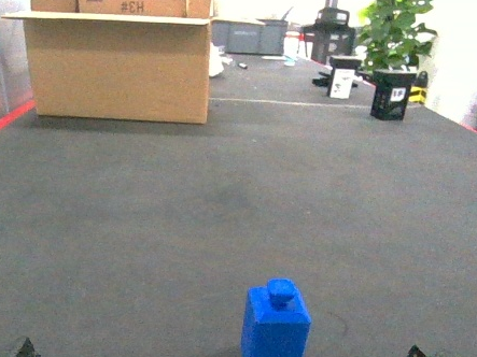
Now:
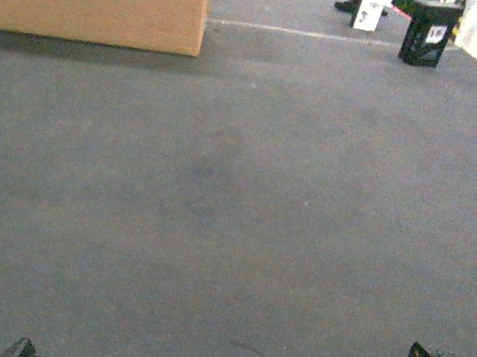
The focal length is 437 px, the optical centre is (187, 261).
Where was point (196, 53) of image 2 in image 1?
[204, 121]
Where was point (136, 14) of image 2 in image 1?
[153, 94]
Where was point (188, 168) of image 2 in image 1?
[213, 196]
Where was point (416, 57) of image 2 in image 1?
[384, 113]
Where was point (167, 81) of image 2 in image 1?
[184, 141]
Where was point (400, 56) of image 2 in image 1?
[371, 114]
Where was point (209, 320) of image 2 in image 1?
[247, 283]
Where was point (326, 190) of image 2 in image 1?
[323, 204]
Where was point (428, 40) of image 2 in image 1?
[392, 99]
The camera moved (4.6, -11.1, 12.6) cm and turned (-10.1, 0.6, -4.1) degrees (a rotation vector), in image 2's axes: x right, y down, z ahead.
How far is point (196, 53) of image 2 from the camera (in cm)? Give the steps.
Match in image 1: (204, 121)
Lens distortion: small
With the camera's turn undone = (204, 121) rotated by (10.1, -0.6, 4.1) degrees = (214, 32)
Disparity in y = 32 - 53 = -21 px
Pixels from centre = 32 - 261 = -229 px
Depth = (focal length · move down - pixels from centre · move ahead) / disparity = (437 · (-11.1) - (-229) · 12.6) / (-21) = (-4850.7 - (-2885.4)) / (-21) = -1965.3 / (-21) = 93.6 cm
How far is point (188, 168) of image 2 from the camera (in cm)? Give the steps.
Match in image 1: (213, 196)
Lens distortion: small
With the camera's turn undone = (213, 196) rotated by (10.1, -0.6, 4.1) degrees = (217, 116)
Disparity in y = 116 - 168 = -52 px
Pixels from centre = 116 - 261 = -145 px
Depth = (focal length · move down - pixels from centre · move ahead) / disparity = (437 · (-11.1) - (-145) · 12.6) / (-52) = (-4850.7 - (-1827)) / (-52) = -3023.7 / (-52) = 58.1 cm
